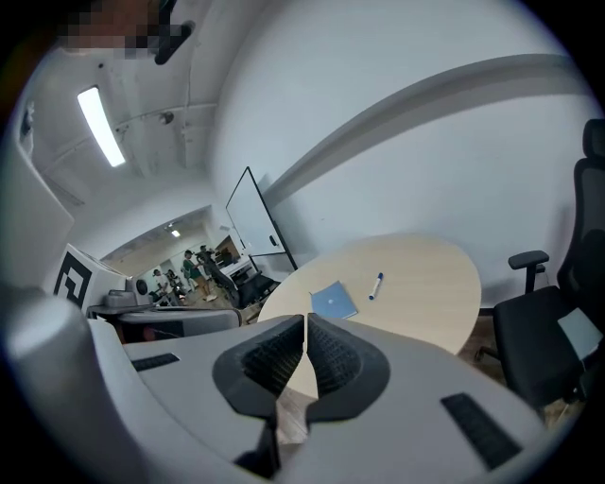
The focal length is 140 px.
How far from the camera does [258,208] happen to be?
4.765 ft

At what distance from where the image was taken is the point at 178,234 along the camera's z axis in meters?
4.366

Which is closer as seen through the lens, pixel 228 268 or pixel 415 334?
pixel 415 334

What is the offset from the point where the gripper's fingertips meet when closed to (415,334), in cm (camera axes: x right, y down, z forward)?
(28.0, 16.9, 16.0)

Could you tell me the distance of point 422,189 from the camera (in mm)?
672

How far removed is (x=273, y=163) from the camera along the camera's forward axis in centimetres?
121.8

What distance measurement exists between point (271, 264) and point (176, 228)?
4.628 m

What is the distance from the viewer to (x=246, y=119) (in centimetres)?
118.6

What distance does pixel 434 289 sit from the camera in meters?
0.342

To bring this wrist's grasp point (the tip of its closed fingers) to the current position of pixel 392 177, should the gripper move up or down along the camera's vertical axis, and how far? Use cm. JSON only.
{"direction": "up", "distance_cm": 47.5}

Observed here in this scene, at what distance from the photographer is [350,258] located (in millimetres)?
838

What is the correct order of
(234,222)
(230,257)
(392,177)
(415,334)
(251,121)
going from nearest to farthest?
(415,334), (392,177), (251,121), (234,222), (230,257)

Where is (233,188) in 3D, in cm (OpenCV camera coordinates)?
(-112.0, -88.4, 202.9)

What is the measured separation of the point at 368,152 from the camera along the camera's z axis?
78.9 cm

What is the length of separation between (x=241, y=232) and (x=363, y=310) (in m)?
2.150

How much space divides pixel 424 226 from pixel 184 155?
12.729 ft

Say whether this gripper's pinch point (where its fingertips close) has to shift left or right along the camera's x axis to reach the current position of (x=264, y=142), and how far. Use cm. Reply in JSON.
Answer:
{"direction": "left", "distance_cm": 38.5}

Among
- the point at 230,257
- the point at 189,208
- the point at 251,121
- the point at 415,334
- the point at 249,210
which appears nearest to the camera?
the point at 415,334

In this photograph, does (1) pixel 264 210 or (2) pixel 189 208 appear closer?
(1) pixel 264 210

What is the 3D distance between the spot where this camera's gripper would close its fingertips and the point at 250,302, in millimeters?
1863

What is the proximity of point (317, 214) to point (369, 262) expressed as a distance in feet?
2.556

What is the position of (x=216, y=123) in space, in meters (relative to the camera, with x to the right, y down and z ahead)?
(-1.374, -1.893, 1.613)

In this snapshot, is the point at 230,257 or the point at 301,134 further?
the point at 230,257

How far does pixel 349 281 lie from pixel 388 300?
0.739ft

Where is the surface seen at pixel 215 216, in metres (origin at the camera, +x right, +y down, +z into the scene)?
(-2.118, -0.675, 3.002)

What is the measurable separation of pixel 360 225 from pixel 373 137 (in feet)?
2.070

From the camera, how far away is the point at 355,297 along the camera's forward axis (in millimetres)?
505
